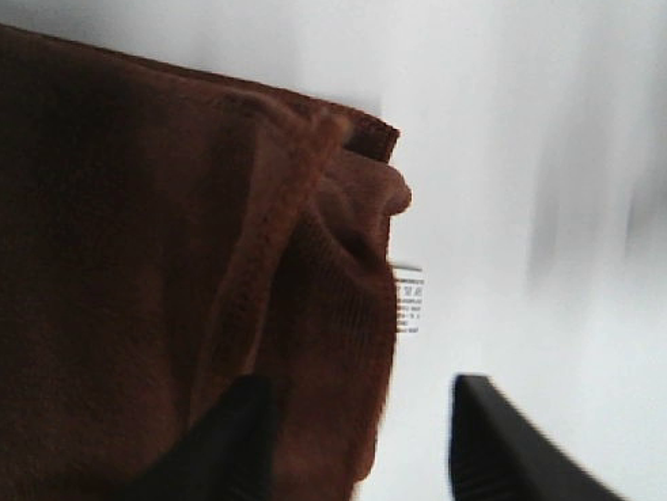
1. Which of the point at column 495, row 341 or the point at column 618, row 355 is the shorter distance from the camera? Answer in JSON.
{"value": "point at column 495, row 341"}
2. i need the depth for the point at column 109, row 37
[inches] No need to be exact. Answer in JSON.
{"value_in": 7}
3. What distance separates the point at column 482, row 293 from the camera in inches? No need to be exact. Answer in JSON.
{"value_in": 11}
